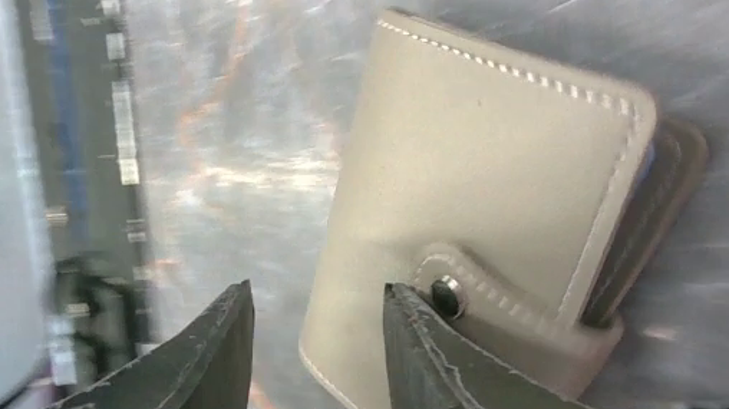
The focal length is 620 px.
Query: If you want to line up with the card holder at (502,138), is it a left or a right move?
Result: right
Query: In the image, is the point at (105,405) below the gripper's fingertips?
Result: yes
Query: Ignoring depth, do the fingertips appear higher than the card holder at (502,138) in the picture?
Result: no
